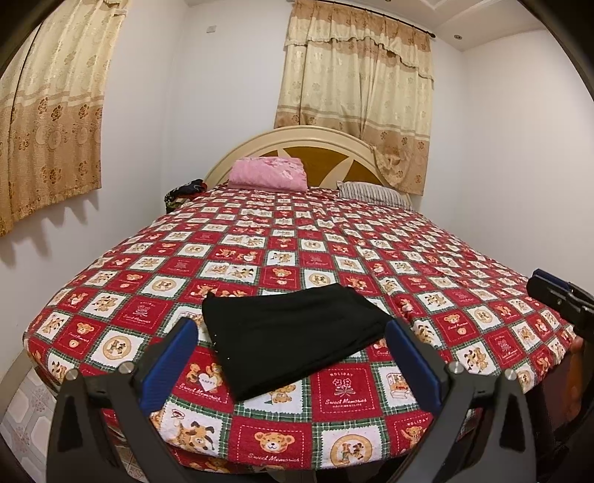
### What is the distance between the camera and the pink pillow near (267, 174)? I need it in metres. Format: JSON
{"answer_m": 1.51}

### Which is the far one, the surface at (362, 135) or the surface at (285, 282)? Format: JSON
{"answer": "surface at (362, 135)"}

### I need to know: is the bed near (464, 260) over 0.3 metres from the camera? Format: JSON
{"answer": true}

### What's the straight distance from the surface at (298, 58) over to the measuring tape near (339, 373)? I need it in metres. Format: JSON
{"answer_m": null}

